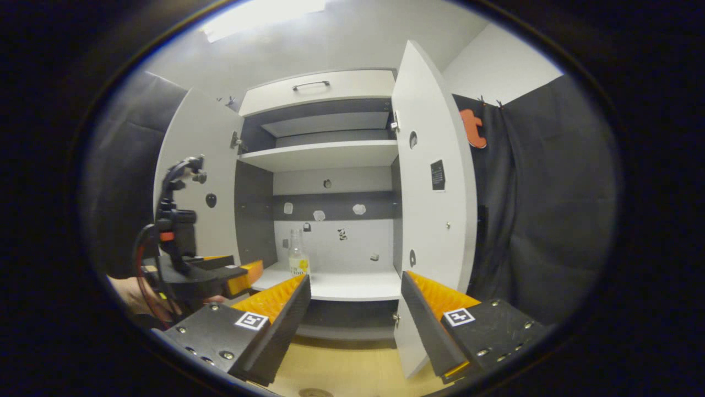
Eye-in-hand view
Question: camera to pixel 462,242 distance pls
Answer: Roughly 5.9 inches.

Question: camera to pixel 329,93 distance pls
Answer: Roughly 16.0 inches.

Question: camera to pixel 476,91 distance pls
Answer: Roughly 42.2 inches.

Question: camera to pixel 221,202 distance pls
Answer: Roughly 14.1 inches.

Question: camera to pixel 239,253 distance pls
Answer: Roughly 16.7 inches.

Question: camera to pixel 481,141 distance pls
Answer: Roughly 30.0 inches.

